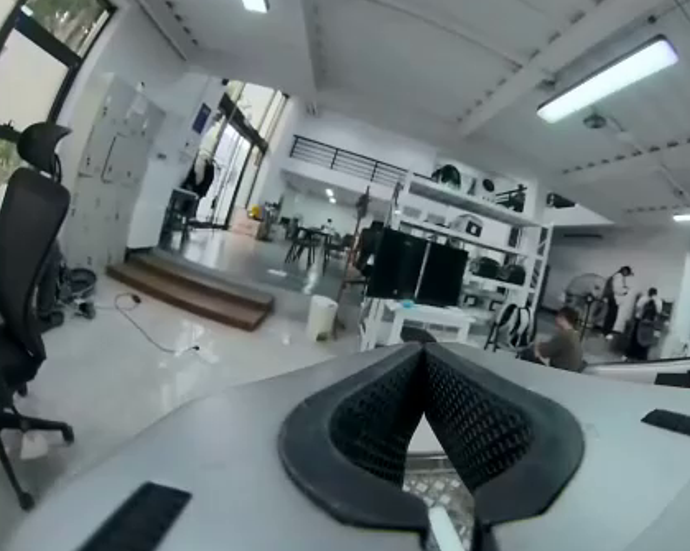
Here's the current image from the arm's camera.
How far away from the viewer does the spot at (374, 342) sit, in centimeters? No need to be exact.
about 246 cm

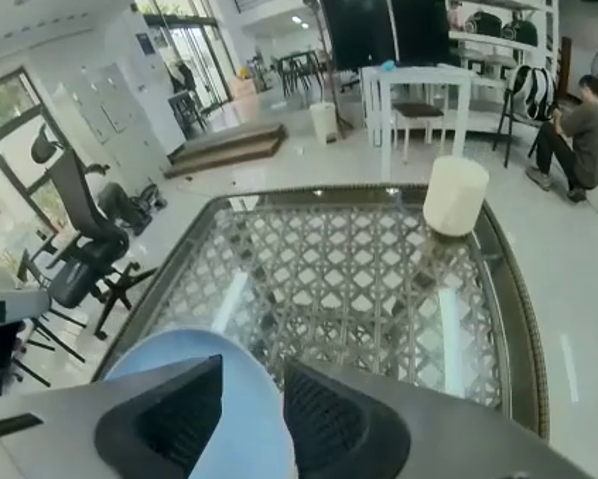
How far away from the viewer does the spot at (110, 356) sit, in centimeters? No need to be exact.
about 24 cm

